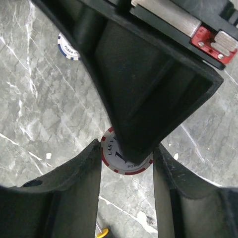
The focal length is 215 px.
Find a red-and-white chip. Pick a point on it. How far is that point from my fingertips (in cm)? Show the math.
Where the fingertips would meet: pixel (129, 145), depth ≈ 14.9 cm
Red-and-white chip: pixel (126, 167), depth ≈ 15.4 cm
Forward = object depth - fingertip depth = 15.4 - 14.9 = 0.5 cm
Right of the fingertips ≈ -0.3 cm
Down from the fingertips ≈ 1.7 cm
Total distance = sqrt(forward^2 + right^2 + down^2) = sqrt(0.5^2 + (-0.3)^2 + 1.7^2) = 1.8 cm
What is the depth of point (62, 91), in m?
0.24
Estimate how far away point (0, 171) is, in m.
0.24
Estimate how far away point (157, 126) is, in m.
0.12
